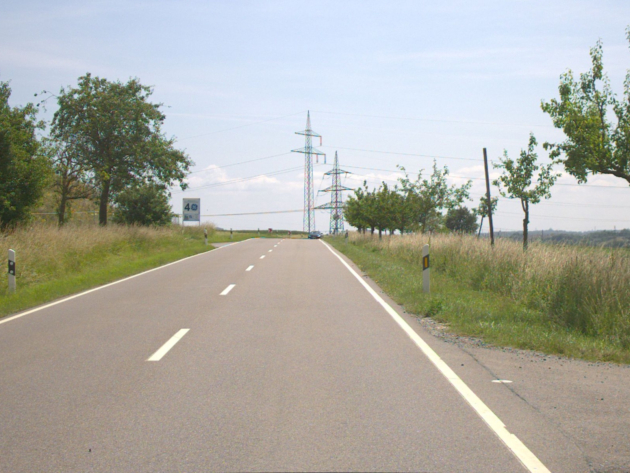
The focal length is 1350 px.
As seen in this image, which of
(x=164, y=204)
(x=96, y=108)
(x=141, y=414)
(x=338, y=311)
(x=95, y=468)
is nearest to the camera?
(x=95, y=468)

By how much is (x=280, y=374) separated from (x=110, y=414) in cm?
294

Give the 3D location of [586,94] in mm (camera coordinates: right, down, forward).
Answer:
(4362, -2255, 21619)

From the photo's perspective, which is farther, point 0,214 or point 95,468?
point 0,214

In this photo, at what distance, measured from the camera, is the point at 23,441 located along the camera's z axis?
30.4ft

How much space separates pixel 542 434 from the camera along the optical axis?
965 centimetres

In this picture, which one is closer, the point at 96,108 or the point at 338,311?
the point at 338,311

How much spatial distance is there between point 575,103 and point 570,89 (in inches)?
10.4

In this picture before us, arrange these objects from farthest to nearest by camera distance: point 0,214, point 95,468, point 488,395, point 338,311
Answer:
point 0,214 → point 338,311 → point 488,395 → point 95,468

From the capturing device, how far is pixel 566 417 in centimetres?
1052

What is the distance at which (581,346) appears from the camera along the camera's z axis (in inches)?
643

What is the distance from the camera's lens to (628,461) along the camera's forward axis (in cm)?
869

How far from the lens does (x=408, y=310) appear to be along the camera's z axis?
72.6ft

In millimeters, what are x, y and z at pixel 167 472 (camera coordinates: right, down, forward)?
(-896, 1418, 8196)

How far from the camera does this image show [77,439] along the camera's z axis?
9328mm

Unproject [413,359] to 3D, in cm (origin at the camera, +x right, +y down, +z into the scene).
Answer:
(107, 132, 1464)

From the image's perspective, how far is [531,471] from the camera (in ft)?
26.9

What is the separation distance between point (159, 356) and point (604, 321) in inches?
248

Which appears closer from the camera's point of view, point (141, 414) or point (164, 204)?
point (141, 414)

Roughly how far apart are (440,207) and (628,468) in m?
53.8

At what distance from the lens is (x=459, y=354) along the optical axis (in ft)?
49.9

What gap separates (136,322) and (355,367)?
6718mm

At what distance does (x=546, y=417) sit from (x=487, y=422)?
0.56 metres
